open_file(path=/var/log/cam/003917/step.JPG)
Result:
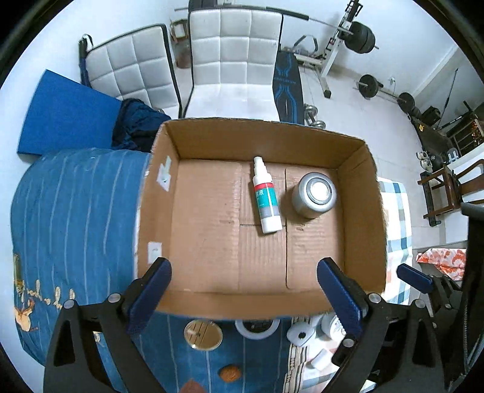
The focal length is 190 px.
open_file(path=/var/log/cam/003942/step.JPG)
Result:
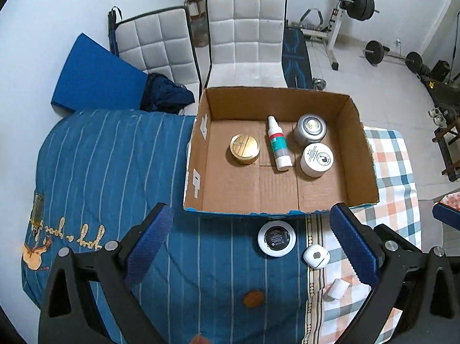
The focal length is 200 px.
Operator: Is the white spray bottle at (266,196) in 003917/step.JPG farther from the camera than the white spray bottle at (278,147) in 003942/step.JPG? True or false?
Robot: False
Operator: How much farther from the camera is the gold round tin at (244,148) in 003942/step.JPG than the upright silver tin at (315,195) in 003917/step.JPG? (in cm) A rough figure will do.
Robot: 14cm
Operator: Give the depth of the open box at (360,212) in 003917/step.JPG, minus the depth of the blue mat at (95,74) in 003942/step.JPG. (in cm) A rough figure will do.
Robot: -27cm
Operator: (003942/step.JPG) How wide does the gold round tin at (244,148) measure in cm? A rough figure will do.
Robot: 6cm
